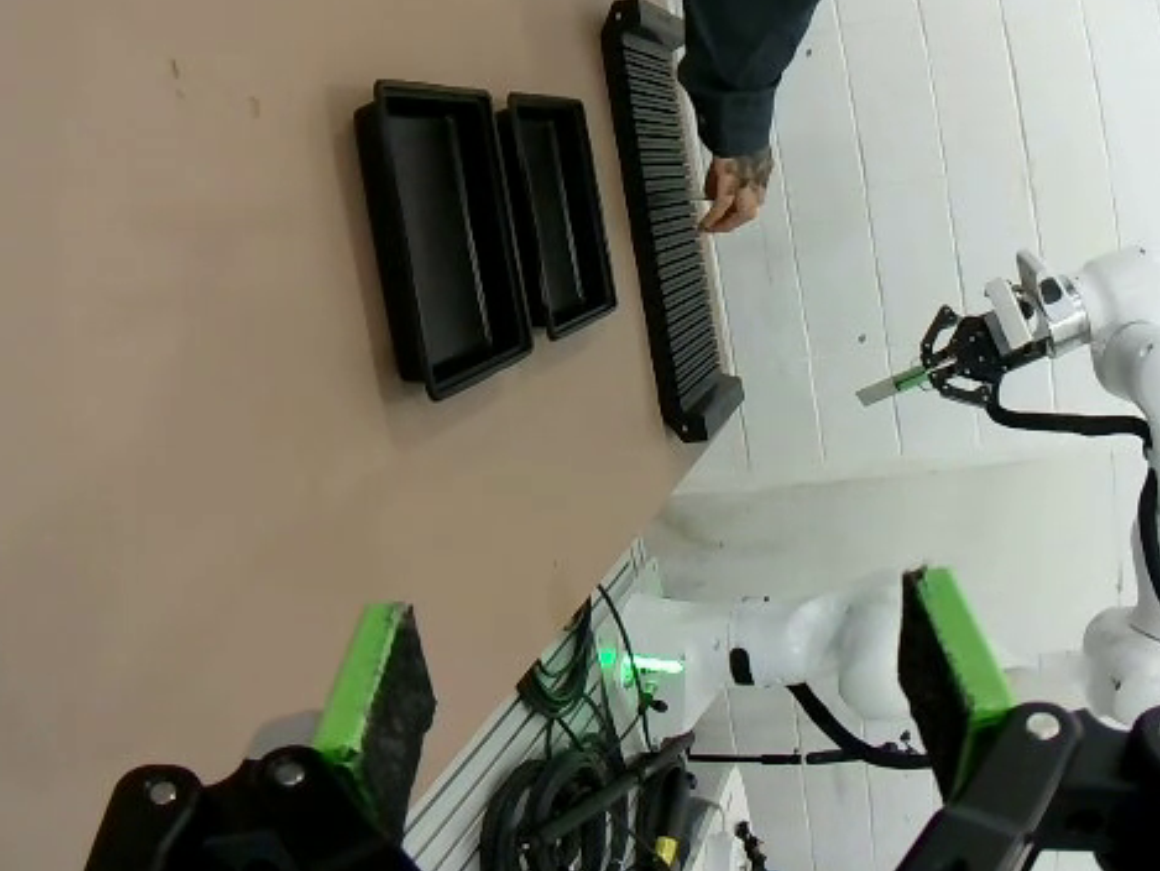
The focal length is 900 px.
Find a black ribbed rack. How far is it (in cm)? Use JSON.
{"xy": [698, 397], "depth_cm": 100.8}
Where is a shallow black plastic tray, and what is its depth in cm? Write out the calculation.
Location: (429, 137)
Edge pixels: (417, 85), (469, 385)
Apparent size = √((469 − 417)² + (385 − 85)²) = 304 px
Actual size ≈ 19.1 cm
Depth = focal length × actual size / apparent size = 900 × 19.1 / 304 = 56.5 cm
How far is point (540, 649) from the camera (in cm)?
63.9
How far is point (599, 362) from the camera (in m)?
0.815
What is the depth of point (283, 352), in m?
0.426
